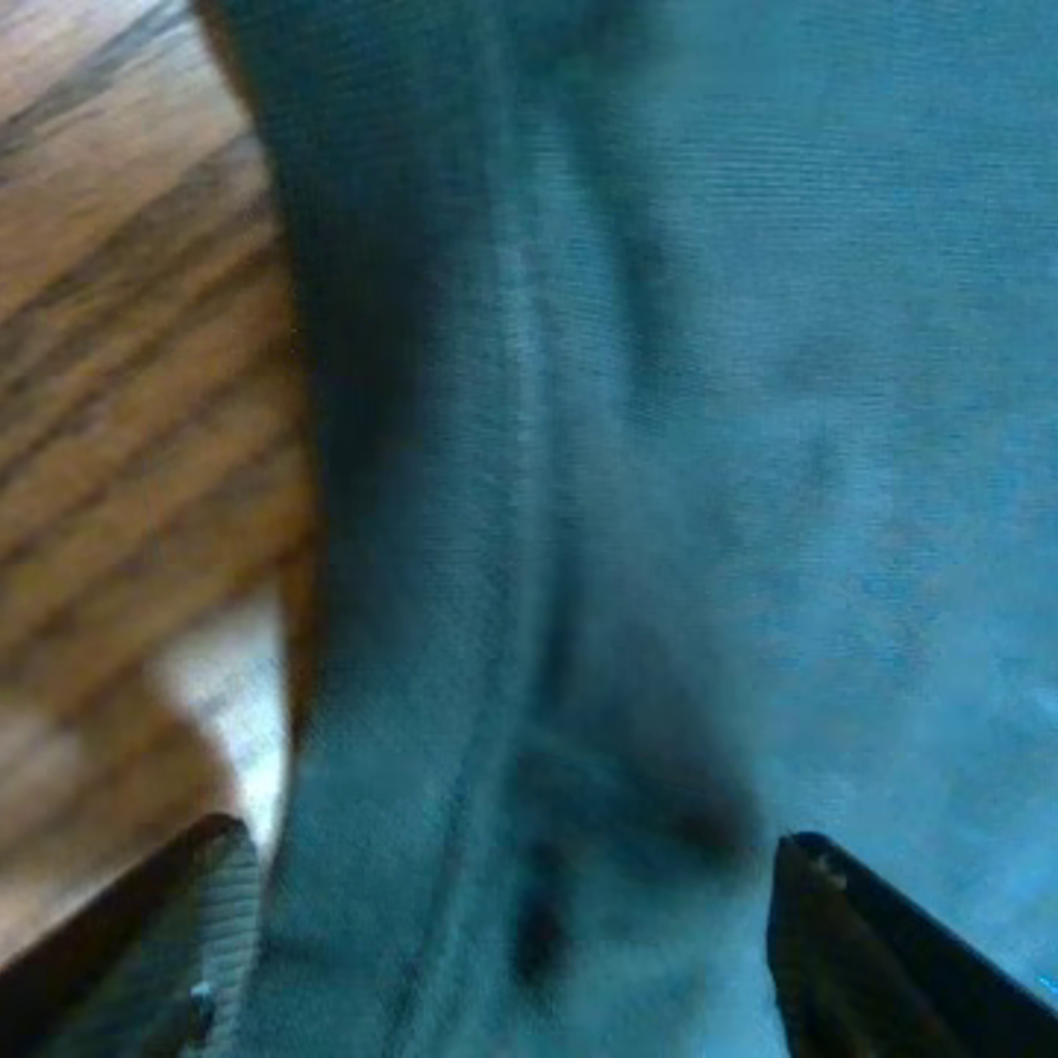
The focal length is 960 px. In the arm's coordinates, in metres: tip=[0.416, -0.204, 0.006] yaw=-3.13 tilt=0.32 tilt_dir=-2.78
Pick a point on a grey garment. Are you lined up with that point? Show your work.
Grey garment: pixel (880, 324)
Going straight down, the gripper lands at: (477, 791)
Error right in the image ≈ 0.045 m
Error up in the image ≈ 0.050 m
Image right, in the arm's axes = (cos(yaw), sin(yaw)) = (cos(-3.13), sin(-3.13)) = (-1.000, -0.012)
Image up, in the arm's axes = (-sin(yaw), cos(yaw)) = (0.012, -1.000)
Move = error right × image right + error up × image up = 0.045 × (-1.000, -0.012) + 0.050 × (0.012, -1.000) = (-0.044, -0.051) m
Goal = tip + move = (0.416, -0.204) + (-0.044, -0.051) = (0.372, -0.255) m
Length of the move = √((-0.044)² + (-0.051)²) = 0.067 m
Lined up (within 0.02 m)? 0.067 ≥ 0.02, so no
